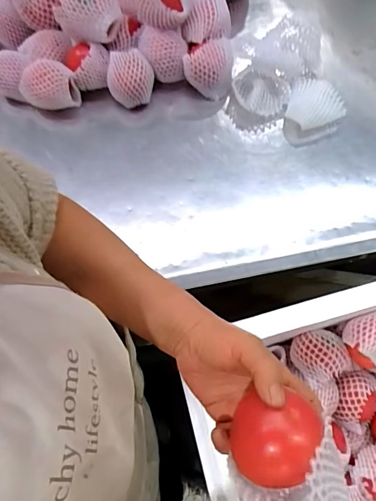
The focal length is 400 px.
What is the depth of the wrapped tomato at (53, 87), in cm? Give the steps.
Endpoints: (19, 90), (79, 90)
Actual span: about 9.4 cm
Apparent span = 79 - 19 = 60 px
Distance from the camera = focal length * actual span / apparent span = 400 * 9.4 / 60 = 62.7 cm
